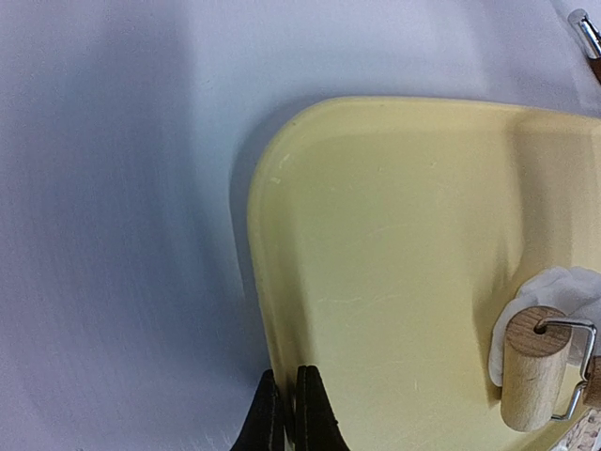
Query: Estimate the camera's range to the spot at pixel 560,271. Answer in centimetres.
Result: It's roughly 12.0 cm from the lens.
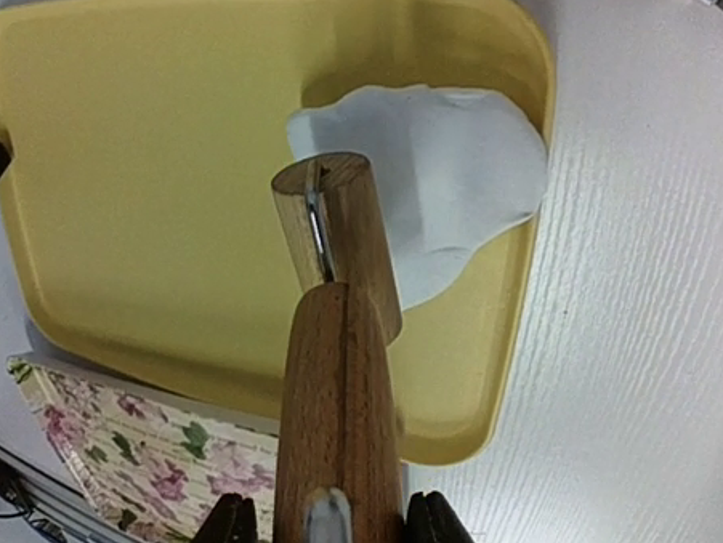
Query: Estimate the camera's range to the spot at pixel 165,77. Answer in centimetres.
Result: It's roughly 22.9 cm from the lens.
